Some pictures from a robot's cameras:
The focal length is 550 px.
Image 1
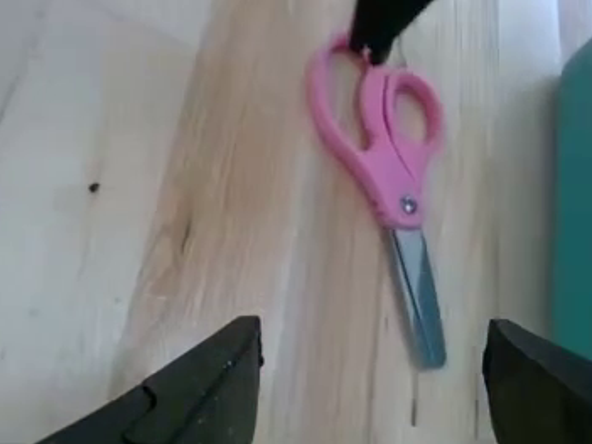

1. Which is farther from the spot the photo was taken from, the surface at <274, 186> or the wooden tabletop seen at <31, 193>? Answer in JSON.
{"value": "surface at <274, 186>"}
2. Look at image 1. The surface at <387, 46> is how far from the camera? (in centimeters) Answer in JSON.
{"value_cm": 16.2}
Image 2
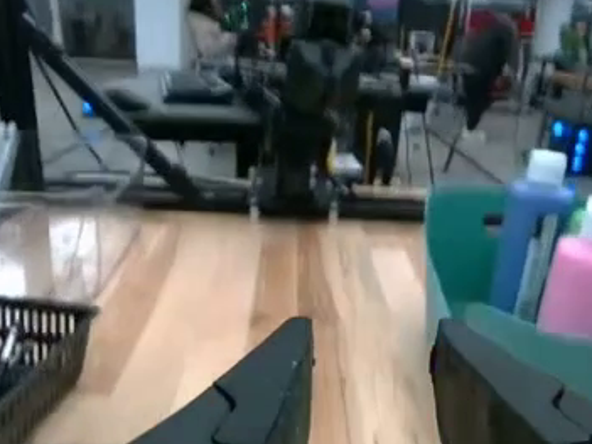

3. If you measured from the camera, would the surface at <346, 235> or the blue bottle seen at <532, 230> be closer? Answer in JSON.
{"value": "blue bottle seen at <532, 230>"}
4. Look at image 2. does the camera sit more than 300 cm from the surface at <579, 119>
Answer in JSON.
{"value": true}
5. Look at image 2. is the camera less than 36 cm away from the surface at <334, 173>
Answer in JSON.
{"value": false}
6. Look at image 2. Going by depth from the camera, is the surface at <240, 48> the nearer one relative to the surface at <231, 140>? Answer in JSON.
{"value": true}
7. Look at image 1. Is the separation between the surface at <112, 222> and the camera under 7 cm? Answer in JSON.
{"value": false}
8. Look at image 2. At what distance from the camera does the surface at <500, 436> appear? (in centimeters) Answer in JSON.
{"value_cm": 7.0}
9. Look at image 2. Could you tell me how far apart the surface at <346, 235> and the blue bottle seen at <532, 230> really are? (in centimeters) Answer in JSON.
{"value_cm": 30.8}
